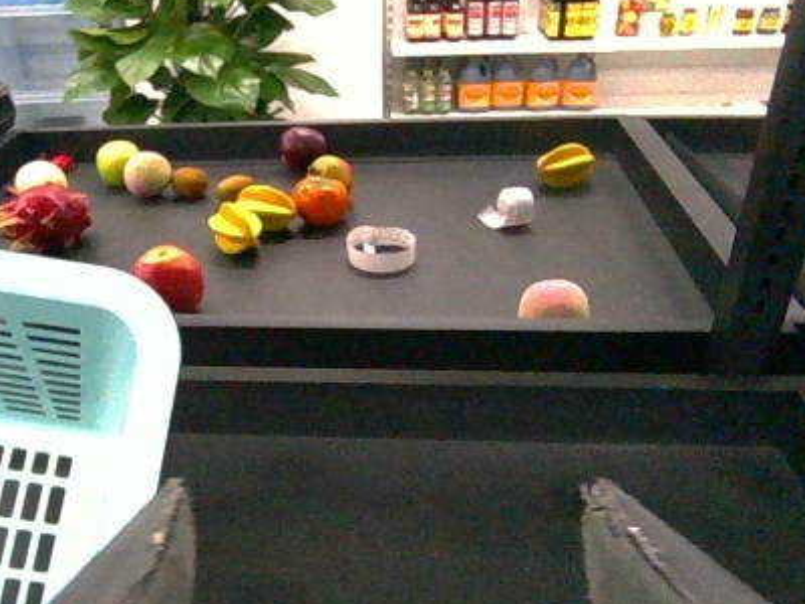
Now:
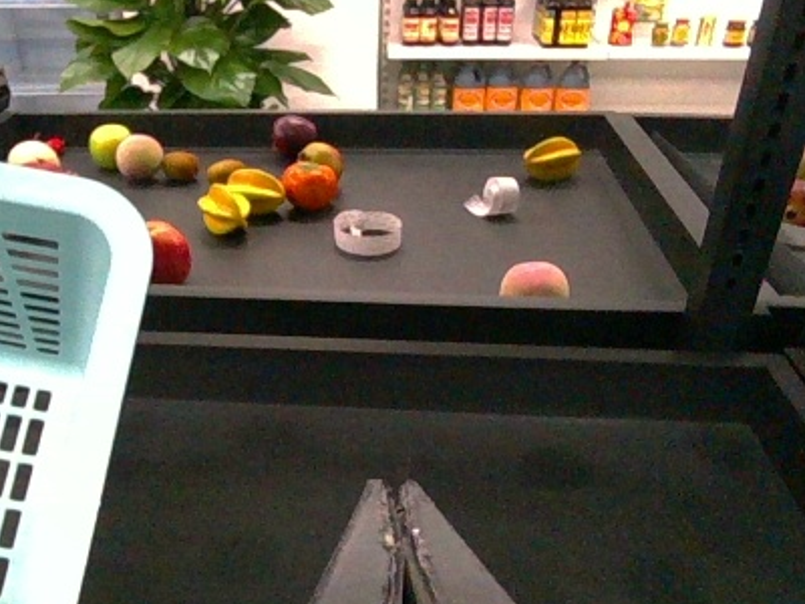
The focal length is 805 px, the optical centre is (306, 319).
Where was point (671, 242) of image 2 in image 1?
[692, 255]
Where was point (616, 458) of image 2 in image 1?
[645, 488]
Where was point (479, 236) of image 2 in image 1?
[495, 249]
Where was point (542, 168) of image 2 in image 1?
[556, 176]
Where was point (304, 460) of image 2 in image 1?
[327, 497]
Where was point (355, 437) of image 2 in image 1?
[377, 471]
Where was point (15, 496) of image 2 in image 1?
[38, 567]
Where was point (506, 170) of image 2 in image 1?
[519, 178]
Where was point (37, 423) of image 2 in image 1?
[58, 491]
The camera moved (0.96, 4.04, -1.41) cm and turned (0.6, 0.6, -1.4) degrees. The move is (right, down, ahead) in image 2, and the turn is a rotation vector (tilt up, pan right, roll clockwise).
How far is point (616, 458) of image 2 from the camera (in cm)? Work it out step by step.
In image 1: (645, 488)
Lens distortion: small
Without the rotation = (645, 488) rotated by (-0.6, -0.6, 1.4) degrees = (632, 504)
Disparity in y = 504 − 458 = 46 px
Pixels from centre = 504 − 319 = 185 px
Depth = (focal length × move down − pixels from centre × move ahead) / disparity = (805 × 4.04 − 185 × (-1.41)) / 46 = (3252.2 − (-260.85)) / 46 = 3513.05 / 46 = 76.4 cm
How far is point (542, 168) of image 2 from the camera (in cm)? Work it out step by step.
In image 1: (556, 176)
Lens distortion: small
Without the rotation = (556, 176) rotated by (-0.6, -0.6, 1.4) degrees = (550, 191)
Disparity in y = 191 − 168 = 23 px
Pixels from centre = 191 − 319 = -128 px
Depth = (focal length × move down − pixels from centre × move ahead) / disparity = (805 × 4.04 − (-128) × (-1.41)) / 23 = (3252.2 − 180.48) / 23 = 3071.72 / 23 = 133.6 cm
